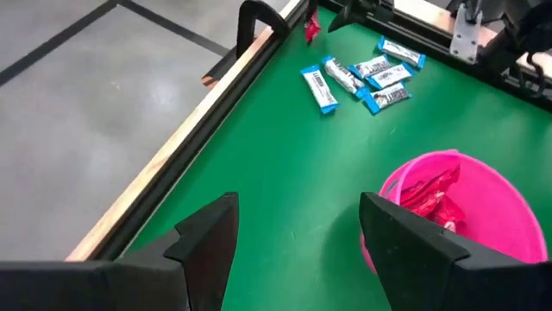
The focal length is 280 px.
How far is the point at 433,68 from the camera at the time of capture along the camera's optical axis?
524 mm

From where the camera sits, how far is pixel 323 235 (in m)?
0.349

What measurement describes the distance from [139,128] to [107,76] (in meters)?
0.377

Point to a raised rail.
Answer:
(216, 86)

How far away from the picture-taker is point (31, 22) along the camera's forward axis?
60.21 inches

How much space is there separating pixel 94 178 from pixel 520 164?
1.393 m

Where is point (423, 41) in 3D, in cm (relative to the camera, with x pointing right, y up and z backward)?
(28.1, 22.4, -53.4)

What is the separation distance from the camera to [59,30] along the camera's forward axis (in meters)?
1.533

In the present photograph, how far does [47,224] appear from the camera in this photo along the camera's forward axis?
3.536 ft

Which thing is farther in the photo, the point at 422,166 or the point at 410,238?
the point at 422,166

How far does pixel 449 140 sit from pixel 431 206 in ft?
0.665

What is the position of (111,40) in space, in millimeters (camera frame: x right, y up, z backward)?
(-933, 662, -1554)

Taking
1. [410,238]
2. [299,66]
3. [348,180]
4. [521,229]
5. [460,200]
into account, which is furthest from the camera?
[299,66]

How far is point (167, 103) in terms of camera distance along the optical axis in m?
1.415

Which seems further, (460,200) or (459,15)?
(459,15)

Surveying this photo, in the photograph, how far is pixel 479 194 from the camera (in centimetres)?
30.4

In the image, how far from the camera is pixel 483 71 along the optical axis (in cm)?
51.8

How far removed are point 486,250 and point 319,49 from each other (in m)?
0.489
